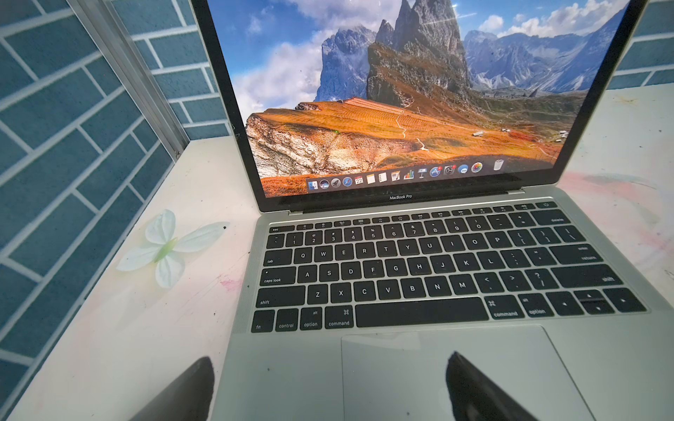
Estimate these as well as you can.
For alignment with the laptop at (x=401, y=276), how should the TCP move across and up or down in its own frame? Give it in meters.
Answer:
0.058 meters to the right, 0.034 meters down
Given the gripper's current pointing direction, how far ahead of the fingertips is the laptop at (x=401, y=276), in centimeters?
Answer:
approximately 9.1 centimeters
